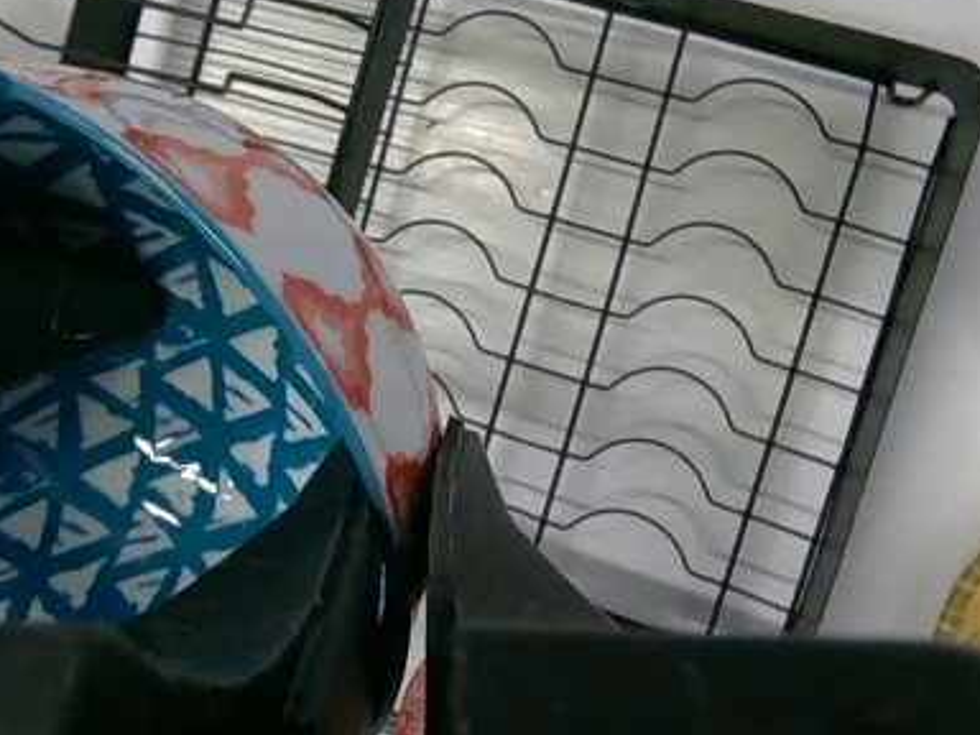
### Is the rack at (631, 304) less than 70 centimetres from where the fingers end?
Yes

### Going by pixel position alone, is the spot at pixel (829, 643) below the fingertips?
Yes

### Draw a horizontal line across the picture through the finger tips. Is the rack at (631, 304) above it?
Yes

